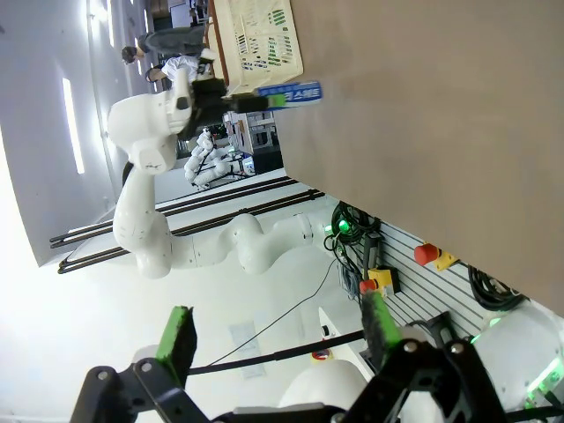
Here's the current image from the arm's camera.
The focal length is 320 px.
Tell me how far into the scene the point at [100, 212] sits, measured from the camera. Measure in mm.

~3059 mm

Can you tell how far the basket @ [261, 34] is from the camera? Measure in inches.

~27.9 in

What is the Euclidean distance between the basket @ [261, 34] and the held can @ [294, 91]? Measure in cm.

~24.6 cm

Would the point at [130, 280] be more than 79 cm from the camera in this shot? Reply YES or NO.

YES

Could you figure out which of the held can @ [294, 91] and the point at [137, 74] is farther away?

the point at [137, 74]

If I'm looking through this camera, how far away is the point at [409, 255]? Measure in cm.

~75.1 cm

